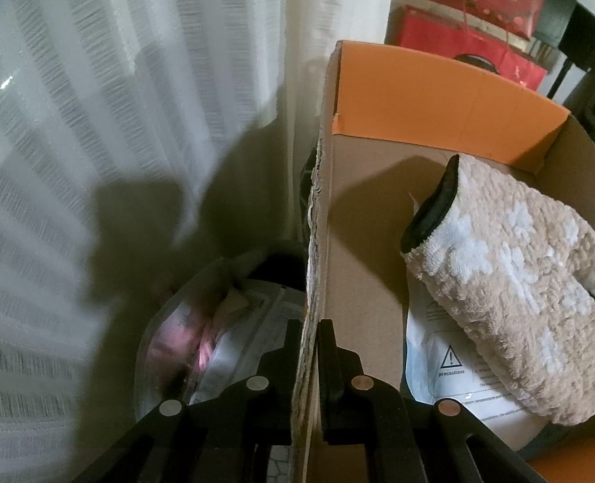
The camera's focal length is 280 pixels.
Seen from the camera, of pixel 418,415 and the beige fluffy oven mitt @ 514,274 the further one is the beige fluffy oven mitt @ 514,274.
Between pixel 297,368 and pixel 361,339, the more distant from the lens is pixel 361,339.
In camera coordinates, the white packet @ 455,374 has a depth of 14 cm.
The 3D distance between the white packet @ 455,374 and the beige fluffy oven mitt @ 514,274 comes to 7 cm.
